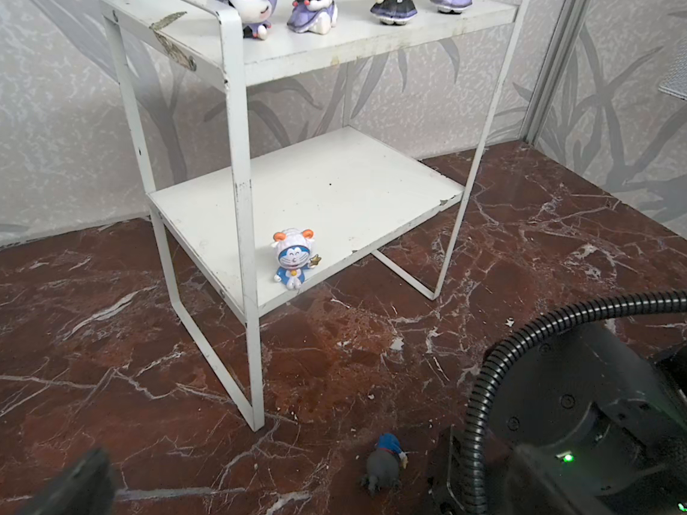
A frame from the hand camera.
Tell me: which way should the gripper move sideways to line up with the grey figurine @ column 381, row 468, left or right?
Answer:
right
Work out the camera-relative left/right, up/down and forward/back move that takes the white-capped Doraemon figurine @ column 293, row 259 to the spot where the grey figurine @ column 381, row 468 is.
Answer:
8 centimeters to the right, 18 centimeters down, 5 centimeters forward
